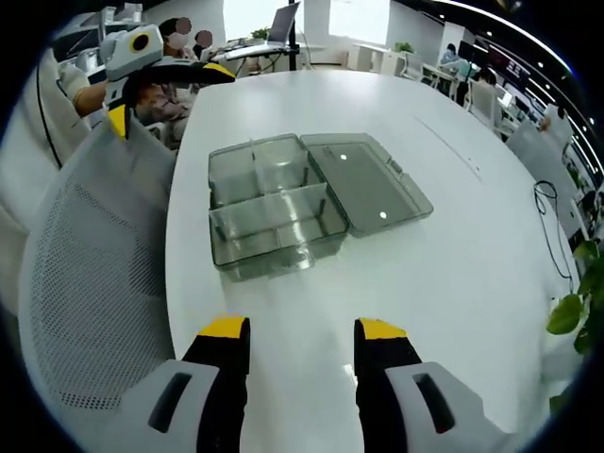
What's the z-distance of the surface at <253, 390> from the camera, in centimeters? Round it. 13cm
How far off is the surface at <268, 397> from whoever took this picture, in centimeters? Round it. 12cm
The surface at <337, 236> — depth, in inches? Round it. 6in
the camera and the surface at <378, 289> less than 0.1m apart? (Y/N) N
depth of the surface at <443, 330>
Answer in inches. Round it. 6in
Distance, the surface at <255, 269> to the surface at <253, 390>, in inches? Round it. 4in
